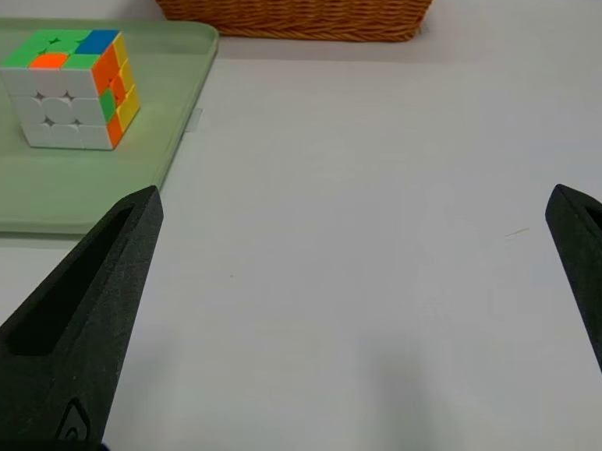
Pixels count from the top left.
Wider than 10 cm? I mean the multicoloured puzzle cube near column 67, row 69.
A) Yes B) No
B)
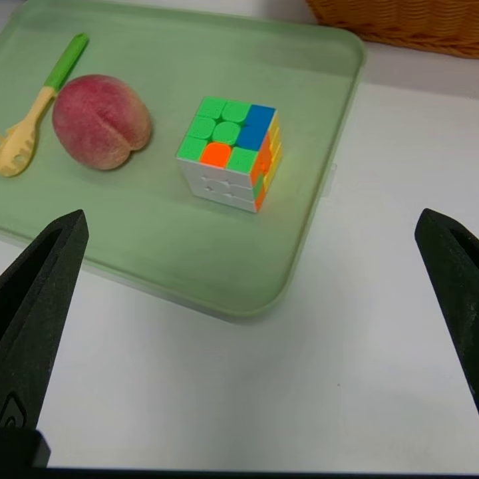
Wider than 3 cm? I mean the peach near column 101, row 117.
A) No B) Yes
B)
